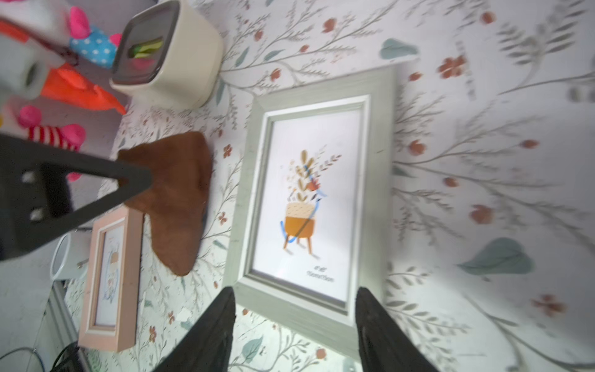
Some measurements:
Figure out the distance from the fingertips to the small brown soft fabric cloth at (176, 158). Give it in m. 0.218 meters
